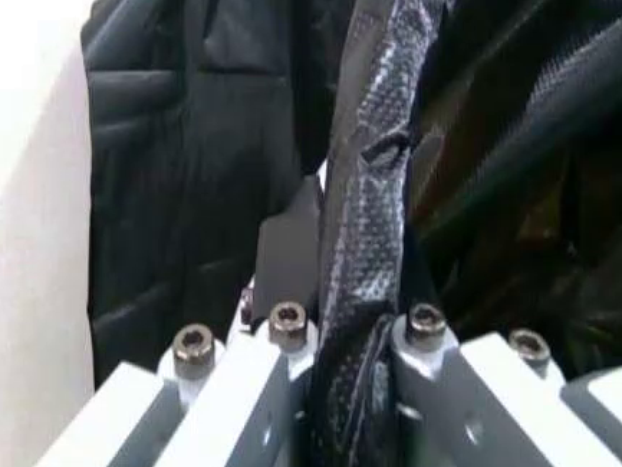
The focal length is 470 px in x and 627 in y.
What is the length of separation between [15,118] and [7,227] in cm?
6.1

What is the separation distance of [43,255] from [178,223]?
4.07 inches

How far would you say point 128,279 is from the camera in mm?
335

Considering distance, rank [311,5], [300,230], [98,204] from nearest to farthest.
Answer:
[300,230], [98,204], [311,5]

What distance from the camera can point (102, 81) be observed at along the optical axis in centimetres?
28.6

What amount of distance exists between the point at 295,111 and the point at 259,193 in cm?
6.3

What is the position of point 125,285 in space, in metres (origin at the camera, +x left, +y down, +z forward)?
(0.135, 0.028, 0.333)

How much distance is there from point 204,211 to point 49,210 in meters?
0.118

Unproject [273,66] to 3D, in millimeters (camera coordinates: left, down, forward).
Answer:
(32, -106, 392)

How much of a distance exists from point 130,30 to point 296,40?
0.472 ft

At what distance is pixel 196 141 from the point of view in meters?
0.363

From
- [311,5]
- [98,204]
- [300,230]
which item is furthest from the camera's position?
[311,5]

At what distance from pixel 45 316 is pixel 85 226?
61 millimetres

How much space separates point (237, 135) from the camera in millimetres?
387

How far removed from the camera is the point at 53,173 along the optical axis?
0.340 m

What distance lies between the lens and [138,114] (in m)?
0.314

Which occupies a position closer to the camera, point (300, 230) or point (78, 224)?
point (300, 230)

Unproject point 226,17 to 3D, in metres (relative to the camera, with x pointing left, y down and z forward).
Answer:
(0.067, -0.128, 0.360)

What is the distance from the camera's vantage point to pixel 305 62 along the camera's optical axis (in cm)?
39.3

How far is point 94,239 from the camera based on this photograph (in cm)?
30.4

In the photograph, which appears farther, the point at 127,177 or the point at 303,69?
the point at 303,69

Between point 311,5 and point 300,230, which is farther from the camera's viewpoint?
point 311,5

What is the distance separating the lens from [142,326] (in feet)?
1.159
